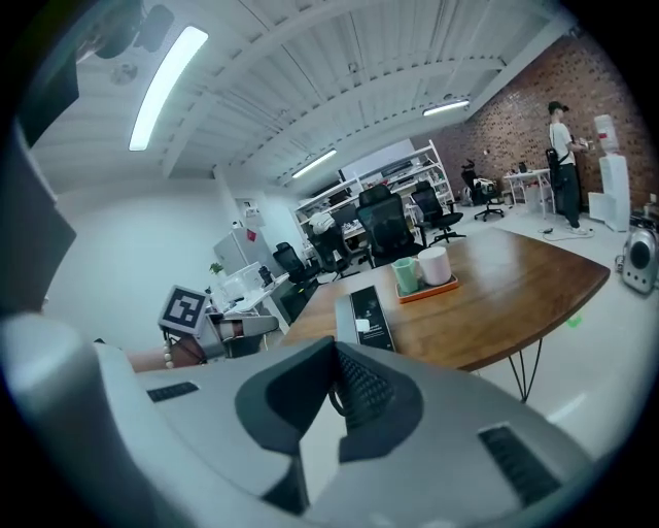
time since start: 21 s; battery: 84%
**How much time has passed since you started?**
21 seconds

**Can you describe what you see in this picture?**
Through a fisheye view past my gripper, I see a bright office with a wooden table holding two mugs on an orange tray, black office chairs and shelves behind it, and a person in a cap standing near a water dispenser by a brick wall.

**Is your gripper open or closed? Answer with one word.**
Open

**Depth-wise, the surface at (280,241) or the surface at (443,359): which comes first?**
The surface at (443,359) is the nearer one.

**How far from the camera would you say the surface at (286,175) is, in mm?**
3723 millimeters or so.

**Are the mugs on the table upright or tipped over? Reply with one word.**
Upright

**Determine whether the surface at (471,291) is positioned at a distance of less than 200 millimeters from the camera.**
no

**Depth estimate for the point seen at (362,326), please. Use mm.**
Maybe 314 millimeters.

